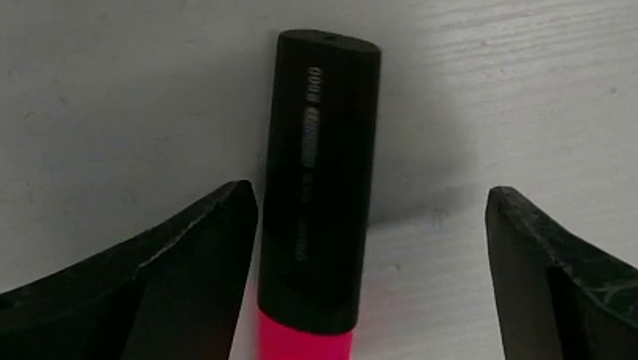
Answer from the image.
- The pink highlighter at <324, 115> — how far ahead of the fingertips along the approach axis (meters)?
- About 0.006 meters
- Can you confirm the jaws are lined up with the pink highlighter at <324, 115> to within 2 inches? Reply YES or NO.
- YES
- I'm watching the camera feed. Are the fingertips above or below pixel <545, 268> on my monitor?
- Above
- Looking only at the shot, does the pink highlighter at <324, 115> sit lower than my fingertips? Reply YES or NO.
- NO
